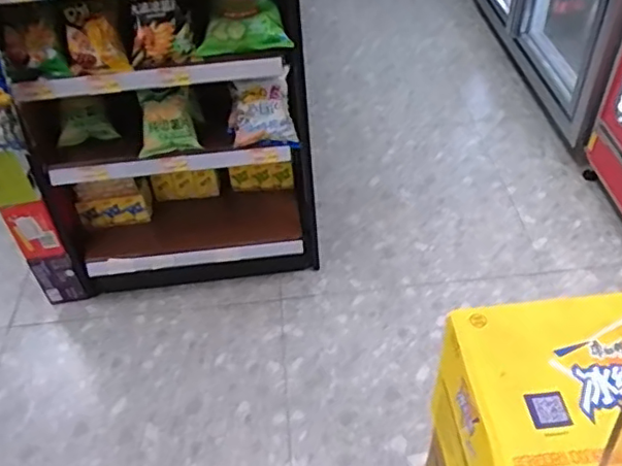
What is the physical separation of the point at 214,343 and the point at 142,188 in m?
0.50

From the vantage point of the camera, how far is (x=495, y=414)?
627 mm

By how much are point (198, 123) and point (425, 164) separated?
94.5 cm

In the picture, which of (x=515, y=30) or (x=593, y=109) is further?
(x=515, y=30)

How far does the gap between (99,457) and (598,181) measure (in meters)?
1.79

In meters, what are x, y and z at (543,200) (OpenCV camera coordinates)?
(0.774, -0.108, 2.017)

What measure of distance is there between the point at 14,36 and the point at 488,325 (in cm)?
132.7

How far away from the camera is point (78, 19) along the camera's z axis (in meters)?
1.45

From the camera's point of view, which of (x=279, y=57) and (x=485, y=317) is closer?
(x=485, y=317)

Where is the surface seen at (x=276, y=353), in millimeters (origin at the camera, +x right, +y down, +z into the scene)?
(-95, 336, 1699)

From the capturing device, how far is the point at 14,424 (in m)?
1.64

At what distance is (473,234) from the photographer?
1.93 metres

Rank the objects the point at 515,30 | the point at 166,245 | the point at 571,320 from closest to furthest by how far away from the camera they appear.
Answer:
the point at 571,320
the point at 166,245
the point at 515,30

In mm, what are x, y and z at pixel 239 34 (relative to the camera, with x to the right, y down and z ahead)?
(-164, -459, 1405)

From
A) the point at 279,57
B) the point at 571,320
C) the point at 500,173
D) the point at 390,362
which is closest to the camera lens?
the point at 571,320

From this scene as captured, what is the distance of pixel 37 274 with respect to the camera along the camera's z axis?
186.4 cm

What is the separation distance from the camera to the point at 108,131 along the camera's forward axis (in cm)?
164.3

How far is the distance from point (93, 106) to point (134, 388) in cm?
76.0

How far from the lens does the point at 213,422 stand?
158.0 centimetres

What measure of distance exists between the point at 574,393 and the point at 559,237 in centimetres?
137.6

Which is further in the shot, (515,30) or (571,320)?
(515,30)

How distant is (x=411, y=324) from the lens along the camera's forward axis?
1.71 metres

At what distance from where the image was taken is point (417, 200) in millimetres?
2086
